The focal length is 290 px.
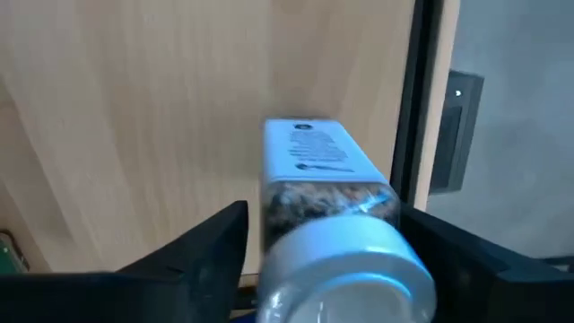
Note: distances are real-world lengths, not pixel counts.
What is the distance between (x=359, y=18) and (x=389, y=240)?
4.58 inches

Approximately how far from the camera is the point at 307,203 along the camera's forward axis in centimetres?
8.2

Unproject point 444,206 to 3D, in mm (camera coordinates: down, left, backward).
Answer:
(192, -672, -1273)

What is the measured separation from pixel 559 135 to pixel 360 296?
156.2cm

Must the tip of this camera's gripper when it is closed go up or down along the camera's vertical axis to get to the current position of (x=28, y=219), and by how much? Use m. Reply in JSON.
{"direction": "down", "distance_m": 0.024}

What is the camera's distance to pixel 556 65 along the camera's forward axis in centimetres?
105.6

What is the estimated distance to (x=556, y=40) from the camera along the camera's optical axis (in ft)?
3.339

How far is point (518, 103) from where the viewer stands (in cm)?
110.3

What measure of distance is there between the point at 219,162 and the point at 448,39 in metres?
0.161

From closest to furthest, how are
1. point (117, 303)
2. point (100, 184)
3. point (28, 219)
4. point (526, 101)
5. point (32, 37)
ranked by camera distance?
point (117, 303) → point (32, 37) → point (100, 184) → point (28, 219) → point (526, 101)

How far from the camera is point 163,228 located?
181mm

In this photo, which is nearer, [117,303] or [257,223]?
[117,303]

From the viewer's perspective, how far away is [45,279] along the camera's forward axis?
1.37 inches

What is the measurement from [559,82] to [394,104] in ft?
4.436

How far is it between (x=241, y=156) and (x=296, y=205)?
0.296ft

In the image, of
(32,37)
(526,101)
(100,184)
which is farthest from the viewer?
(526,101)

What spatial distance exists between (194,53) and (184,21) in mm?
14

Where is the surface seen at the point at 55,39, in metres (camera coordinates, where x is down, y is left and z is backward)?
(-0.058, 0.110, -0.134)

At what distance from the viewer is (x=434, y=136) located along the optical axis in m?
0.199

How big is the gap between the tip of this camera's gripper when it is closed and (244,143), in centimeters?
7.1

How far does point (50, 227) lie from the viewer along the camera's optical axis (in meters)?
0.223

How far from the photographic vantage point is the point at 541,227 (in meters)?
1.382

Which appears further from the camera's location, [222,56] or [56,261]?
[56,261]

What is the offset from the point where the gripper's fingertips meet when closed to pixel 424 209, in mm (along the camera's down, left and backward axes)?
(18, -94, -119)

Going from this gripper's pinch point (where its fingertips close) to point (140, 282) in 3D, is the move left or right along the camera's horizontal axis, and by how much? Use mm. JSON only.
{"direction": "left", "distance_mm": 33}

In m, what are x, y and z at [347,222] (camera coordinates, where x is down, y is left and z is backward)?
(0.014, -0.013, -0.069)
